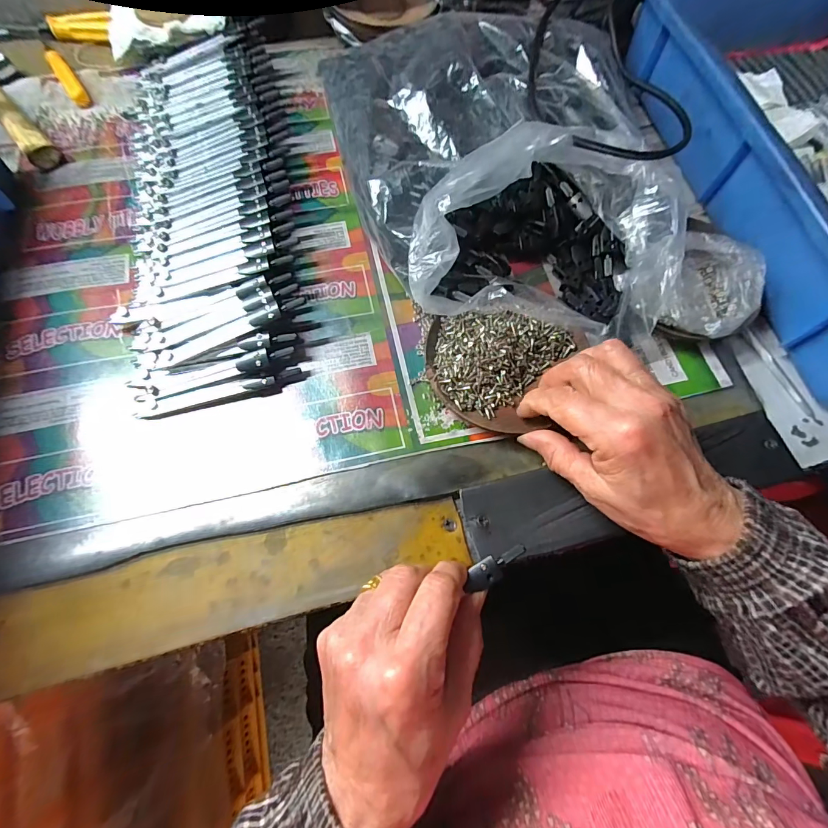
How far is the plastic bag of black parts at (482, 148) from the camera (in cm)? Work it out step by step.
Edges: (325, 60), (756, 314)
Real size ≈ 39.8 cm
Size in pixels = sqrt((756 - 325)^2 + (314 - 60)^2) = 500 px
Focal length ≈ 400 px
Distance from the camera = focal length * real size / size in pixels = 400 * 39.8 / 500 = 31.8 cm
